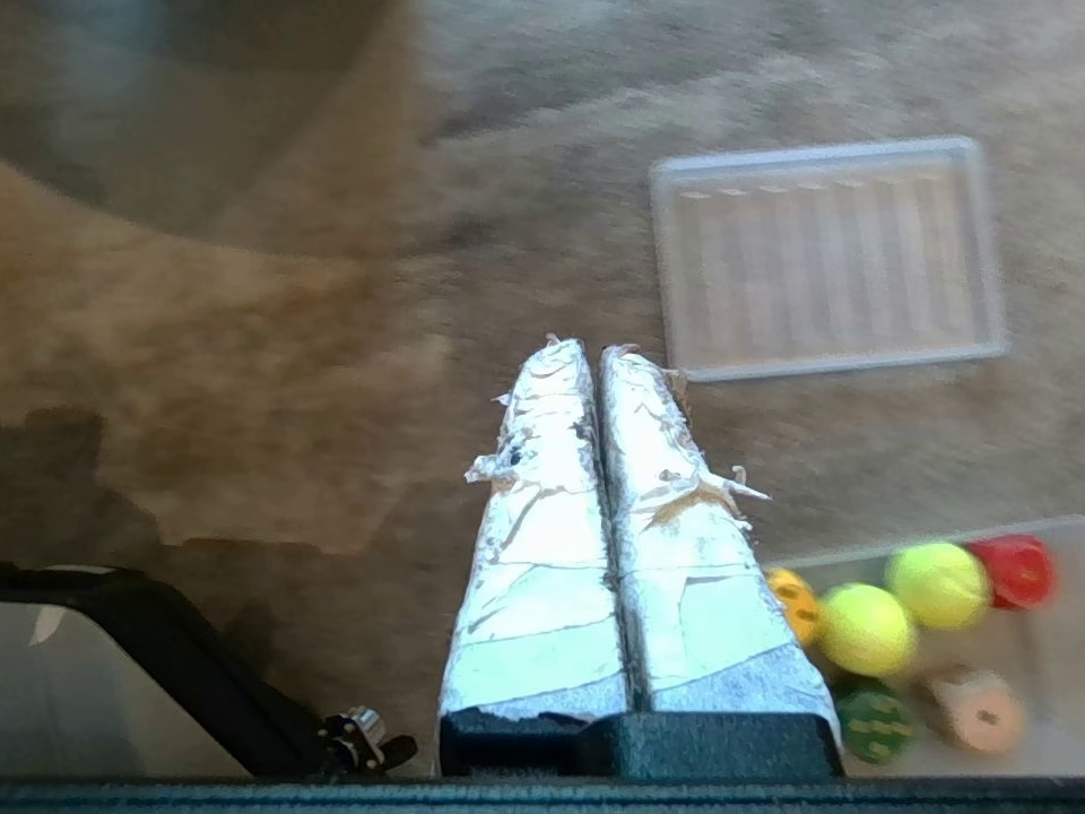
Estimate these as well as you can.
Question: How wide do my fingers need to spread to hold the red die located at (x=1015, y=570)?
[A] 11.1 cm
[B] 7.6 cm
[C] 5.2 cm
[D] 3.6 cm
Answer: C

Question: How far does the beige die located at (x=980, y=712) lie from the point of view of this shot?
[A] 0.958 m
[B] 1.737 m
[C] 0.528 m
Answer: C

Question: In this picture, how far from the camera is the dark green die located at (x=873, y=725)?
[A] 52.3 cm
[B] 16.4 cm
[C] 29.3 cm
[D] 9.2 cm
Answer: A

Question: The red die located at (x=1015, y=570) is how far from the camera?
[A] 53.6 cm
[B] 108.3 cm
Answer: A

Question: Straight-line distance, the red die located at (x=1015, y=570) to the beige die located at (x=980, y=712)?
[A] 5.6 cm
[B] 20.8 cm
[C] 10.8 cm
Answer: C

